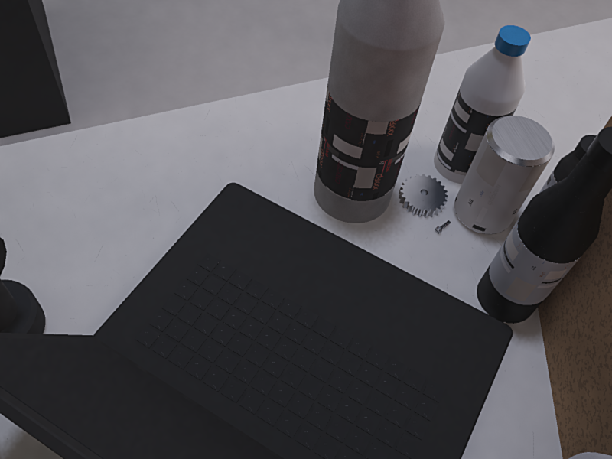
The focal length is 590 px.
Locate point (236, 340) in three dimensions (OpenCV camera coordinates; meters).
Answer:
(-0.064, 0.102, 0.547)

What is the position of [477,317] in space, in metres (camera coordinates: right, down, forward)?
(0.168, 0.086, 0.580)

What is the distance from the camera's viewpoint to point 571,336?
1.732 ft

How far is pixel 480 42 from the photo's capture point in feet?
7.022

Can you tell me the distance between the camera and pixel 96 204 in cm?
63.8

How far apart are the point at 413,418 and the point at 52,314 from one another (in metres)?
0.348

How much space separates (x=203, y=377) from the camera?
526 millimetres

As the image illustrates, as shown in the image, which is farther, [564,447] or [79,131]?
[79,131]

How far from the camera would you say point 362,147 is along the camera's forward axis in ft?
1.802

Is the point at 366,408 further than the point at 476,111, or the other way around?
the point at 476,111

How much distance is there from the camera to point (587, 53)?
0.848 meters

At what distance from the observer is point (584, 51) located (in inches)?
33.49

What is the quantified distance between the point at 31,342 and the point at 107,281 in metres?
0.156

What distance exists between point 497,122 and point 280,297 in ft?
0.894

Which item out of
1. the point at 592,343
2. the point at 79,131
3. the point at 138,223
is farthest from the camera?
the point at 79,131

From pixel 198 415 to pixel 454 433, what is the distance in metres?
0.220

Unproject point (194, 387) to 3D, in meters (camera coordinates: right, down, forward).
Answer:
(-0.098, 0.139, 0.520)

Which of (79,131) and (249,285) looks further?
(79,131)

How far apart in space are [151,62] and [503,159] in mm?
1633

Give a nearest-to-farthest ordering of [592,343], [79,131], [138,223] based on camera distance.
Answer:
[592,343]
[138,223]
[79,131]

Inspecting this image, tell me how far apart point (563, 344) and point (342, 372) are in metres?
0.203

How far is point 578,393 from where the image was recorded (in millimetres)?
504

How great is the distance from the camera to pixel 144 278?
1.896 feet
